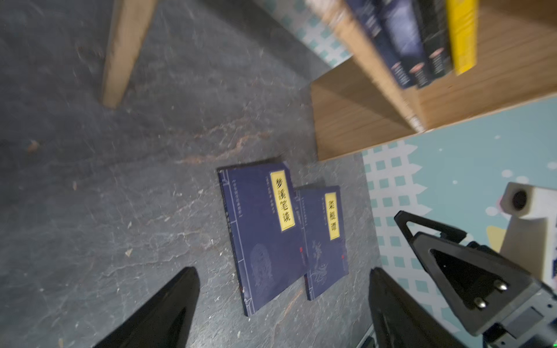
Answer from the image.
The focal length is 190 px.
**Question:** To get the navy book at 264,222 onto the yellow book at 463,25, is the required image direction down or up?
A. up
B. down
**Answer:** A

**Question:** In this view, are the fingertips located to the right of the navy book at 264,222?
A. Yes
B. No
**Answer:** A

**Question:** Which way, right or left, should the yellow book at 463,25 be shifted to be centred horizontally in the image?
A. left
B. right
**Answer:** A

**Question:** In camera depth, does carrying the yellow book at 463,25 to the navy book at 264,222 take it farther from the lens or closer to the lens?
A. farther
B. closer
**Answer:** A

